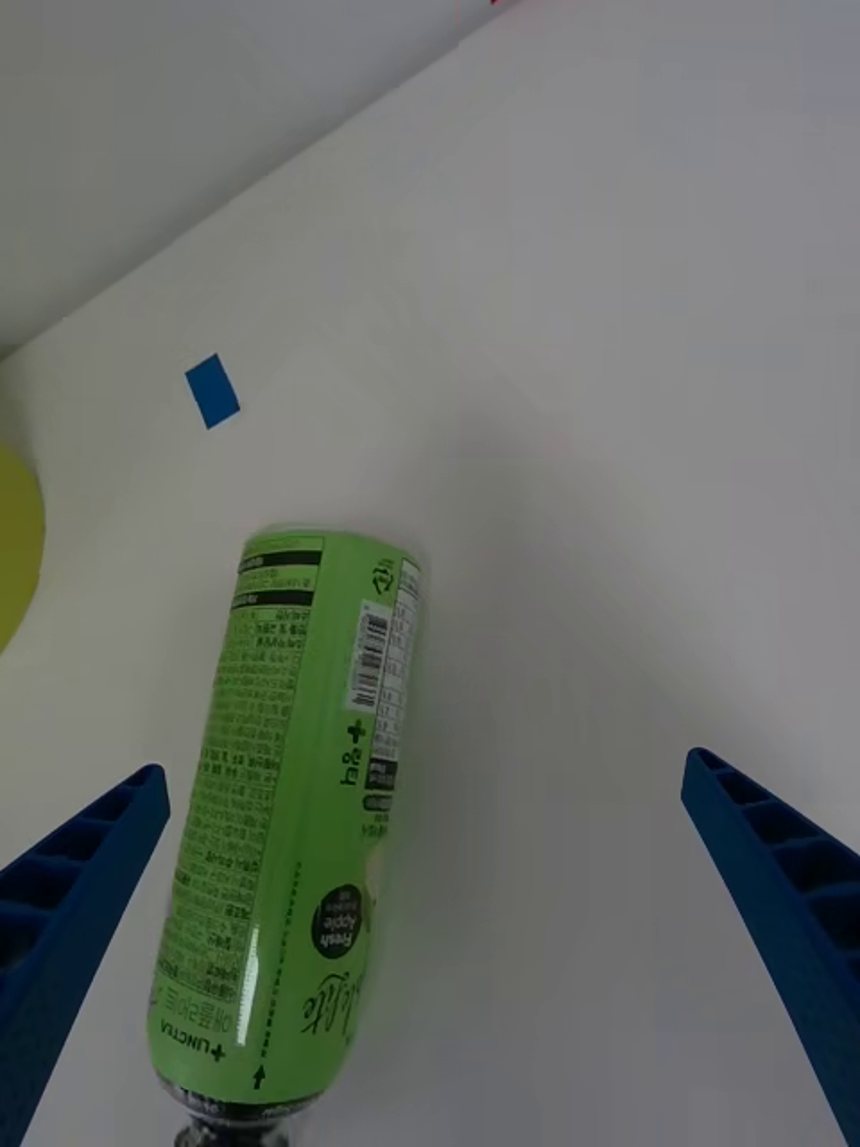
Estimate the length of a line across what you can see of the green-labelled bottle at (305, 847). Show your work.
Real span ≈ 6.0 cm
Opposite edges: (184, 825), (380, 861)
Span in the image = √((380 − 184)² + (861 − 825)²) = 199 px
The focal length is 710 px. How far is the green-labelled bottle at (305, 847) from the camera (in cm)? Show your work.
Distance from the camera = focal length × real span ÷ span in the image = 710 × 6.0 ÷ 199 = 21.4 cm
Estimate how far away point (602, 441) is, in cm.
27.0
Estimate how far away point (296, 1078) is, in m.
0.189
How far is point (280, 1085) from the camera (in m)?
0.187
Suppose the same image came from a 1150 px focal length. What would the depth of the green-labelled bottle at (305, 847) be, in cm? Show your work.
Distance from the camera = focal length × real span ÷ span in the image = 1150 × 6.0 ÷ 199 = 34.7 cm
